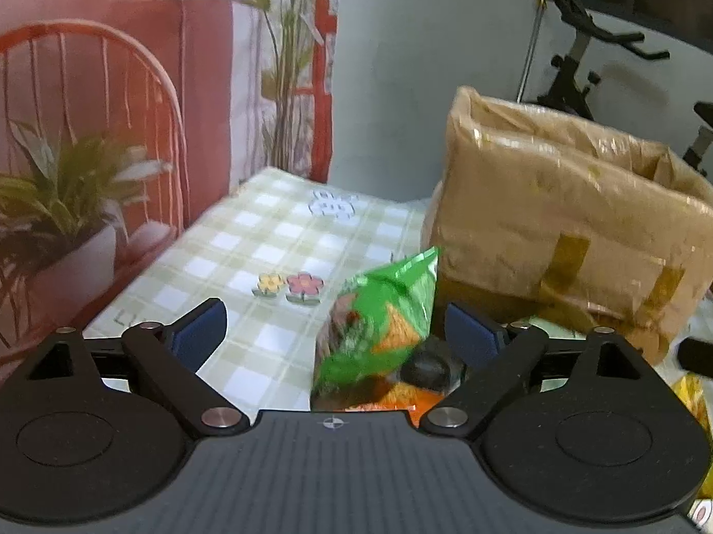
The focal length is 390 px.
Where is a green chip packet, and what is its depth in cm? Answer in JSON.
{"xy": [405, 284], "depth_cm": 29.3}
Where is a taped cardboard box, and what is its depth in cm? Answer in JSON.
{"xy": [573, 222], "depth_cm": 25.6}
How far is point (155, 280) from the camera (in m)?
0.41
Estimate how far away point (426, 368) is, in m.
0.32
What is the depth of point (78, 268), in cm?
37.4
